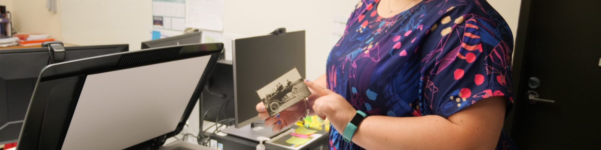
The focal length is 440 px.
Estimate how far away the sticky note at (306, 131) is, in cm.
189.4
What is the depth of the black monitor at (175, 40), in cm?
182.6
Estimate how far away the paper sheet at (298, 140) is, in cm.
176.0
